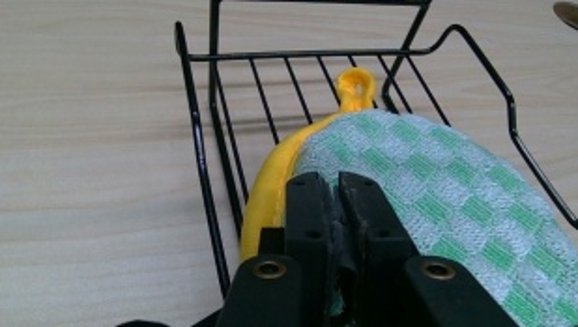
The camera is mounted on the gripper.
Q: Please determine whether the point at (135, 34) is closer to the camera than the point at (10, 275). Yes or no?
A: No.
Q: Does the point at (253, 213) sit beyond the 7 centimetres mark from the camera? Yes or no?
A: Yes.
Q: Estimate the distance between the camera and the point at (234, 133). Roughly is fine. Spell it out.
A: Twenty-one centimetres.
Q: whats closer to the camera the point at (40, 70) or the point at (367, 169)
A: The point at (367, 169).
Q: Check whether the distance from the camera to the point at (135, 305) is below 29 centimetres. Yes or no?
A: Yes.
